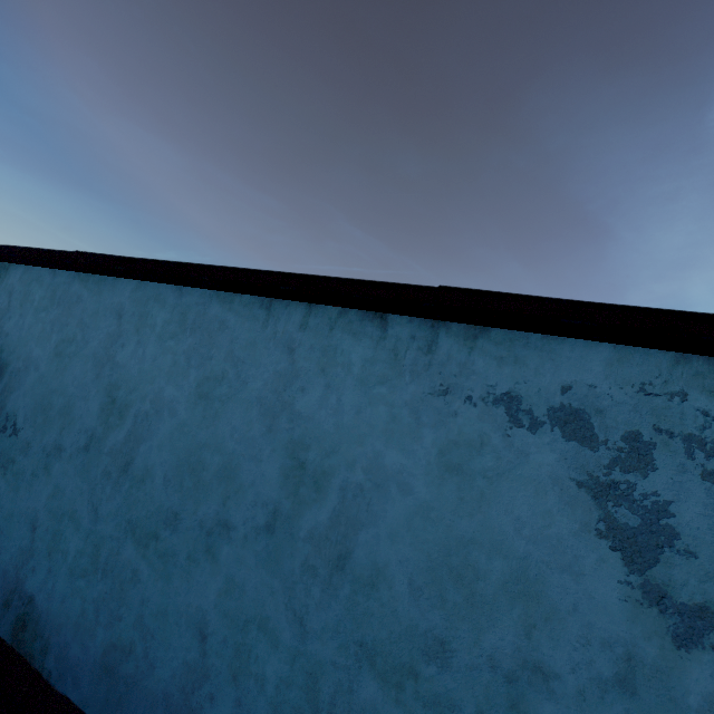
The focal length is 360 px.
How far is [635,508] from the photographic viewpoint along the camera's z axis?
224 centimetres

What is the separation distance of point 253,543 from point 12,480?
3.43m

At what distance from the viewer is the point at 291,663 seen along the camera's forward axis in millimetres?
2668

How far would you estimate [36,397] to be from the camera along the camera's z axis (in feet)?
14.7

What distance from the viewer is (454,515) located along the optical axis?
101 inches

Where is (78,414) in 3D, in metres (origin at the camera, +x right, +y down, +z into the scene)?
(-3.24, 0.67, 4.15)

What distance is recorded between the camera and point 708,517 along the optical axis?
211cm

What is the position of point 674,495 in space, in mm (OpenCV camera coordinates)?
(1947, 852, 2189)

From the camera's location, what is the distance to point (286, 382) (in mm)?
3330

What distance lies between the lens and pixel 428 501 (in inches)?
104

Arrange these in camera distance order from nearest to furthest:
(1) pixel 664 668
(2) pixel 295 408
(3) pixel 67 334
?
(1) pixel 664 668 → (2) pixel 295 408 → (3) pixel 67 334

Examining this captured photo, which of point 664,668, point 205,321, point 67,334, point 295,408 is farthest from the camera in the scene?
point 67,334

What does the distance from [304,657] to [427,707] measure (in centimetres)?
92

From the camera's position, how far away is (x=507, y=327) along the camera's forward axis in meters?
2.74

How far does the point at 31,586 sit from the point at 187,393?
102 inches

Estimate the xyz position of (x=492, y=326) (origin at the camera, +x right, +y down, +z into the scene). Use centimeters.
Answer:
(106, -24, 280)

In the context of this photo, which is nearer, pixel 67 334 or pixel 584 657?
pixel 584 657

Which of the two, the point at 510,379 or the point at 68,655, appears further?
the point at 68,655

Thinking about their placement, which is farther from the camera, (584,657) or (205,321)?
(205,321)

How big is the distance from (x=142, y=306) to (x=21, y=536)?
2.84 metres

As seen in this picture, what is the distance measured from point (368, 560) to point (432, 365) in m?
1.57

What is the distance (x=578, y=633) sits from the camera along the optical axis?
217 centimetres

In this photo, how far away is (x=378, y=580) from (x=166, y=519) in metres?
2.10
